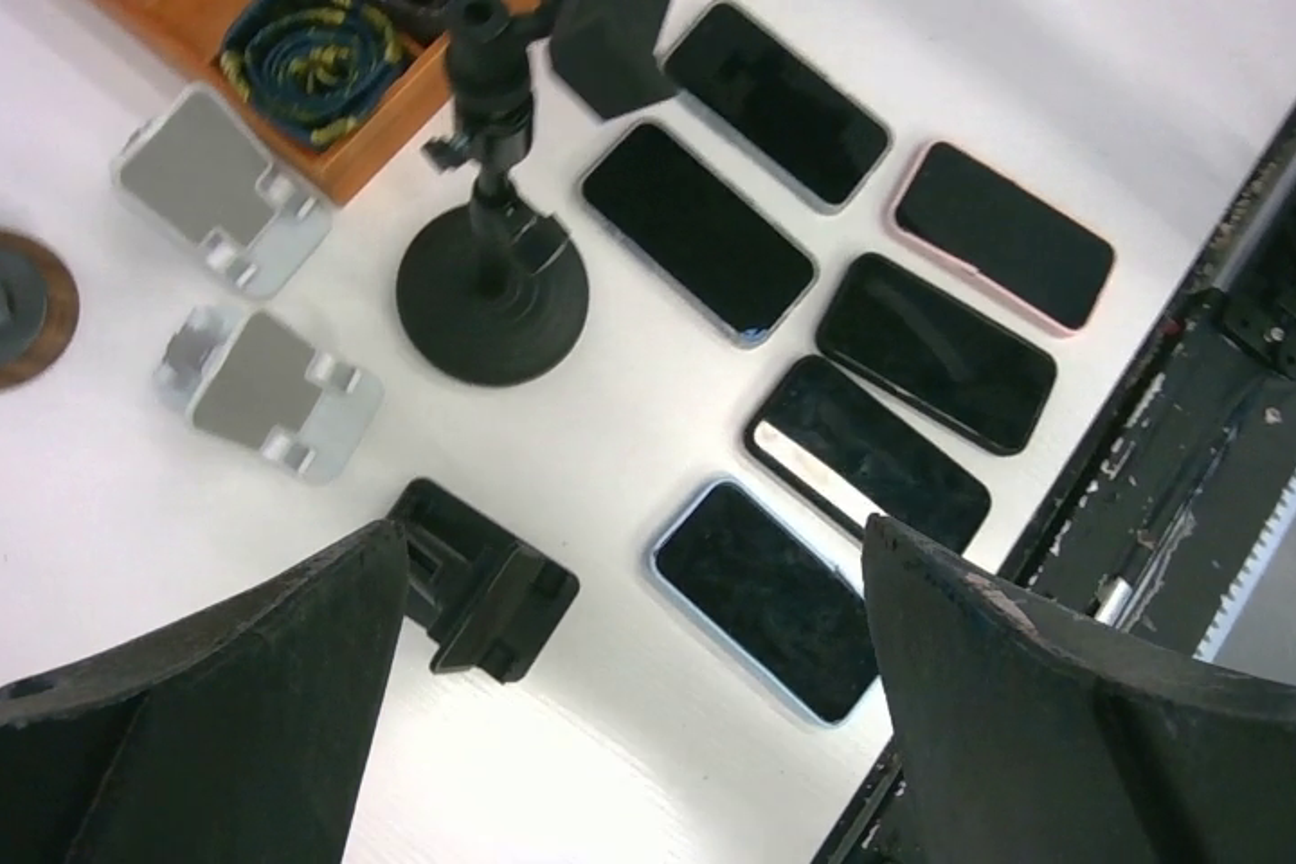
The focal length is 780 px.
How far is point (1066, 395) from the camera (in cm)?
50.3
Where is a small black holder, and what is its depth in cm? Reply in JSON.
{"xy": [488, 593], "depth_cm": 34.9}
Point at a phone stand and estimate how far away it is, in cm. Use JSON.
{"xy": [261, 391], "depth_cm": 38.2}
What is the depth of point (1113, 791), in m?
0.069
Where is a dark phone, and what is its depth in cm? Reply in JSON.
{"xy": [902, 333], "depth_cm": 48.6}
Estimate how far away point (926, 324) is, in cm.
48.8
